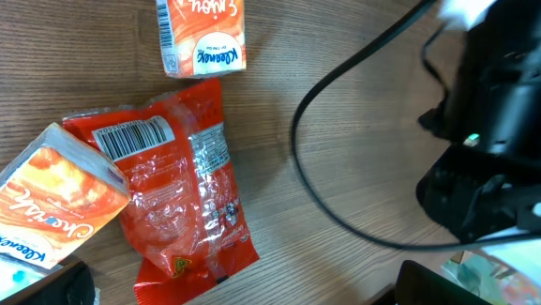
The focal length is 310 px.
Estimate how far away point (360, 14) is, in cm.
31.9
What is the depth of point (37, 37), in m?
0.164
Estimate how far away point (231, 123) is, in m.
0.259
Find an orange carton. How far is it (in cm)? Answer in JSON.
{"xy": [55, 195], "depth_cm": 15.3}
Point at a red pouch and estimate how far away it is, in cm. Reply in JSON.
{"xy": [162, 140], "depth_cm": 19.0}
